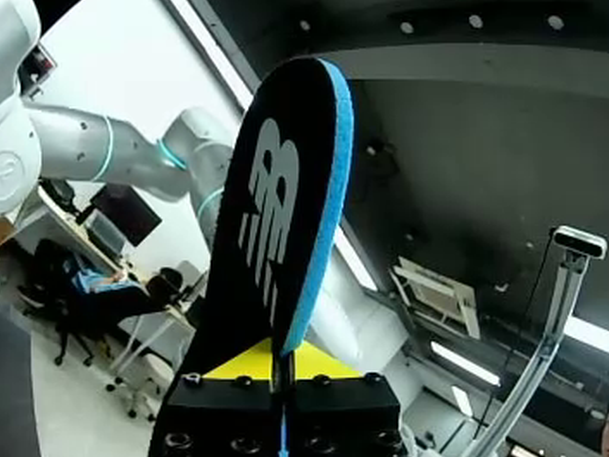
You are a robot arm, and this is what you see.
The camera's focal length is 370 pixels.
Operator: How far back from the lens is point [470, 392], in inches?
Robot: 202.0 in.
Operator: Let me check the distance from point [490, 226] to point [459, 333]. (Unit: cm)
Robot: 152.3 cm.
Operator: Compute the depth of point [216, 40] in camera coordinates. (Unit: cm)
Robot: 261.8 cm.
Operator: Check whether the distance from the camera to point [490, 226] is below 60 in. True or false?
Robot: False.
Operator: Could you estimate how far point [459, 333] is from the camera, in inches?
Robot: 157.5 in.
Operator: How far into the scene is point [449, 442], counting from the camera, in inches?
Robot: 196.7 in.
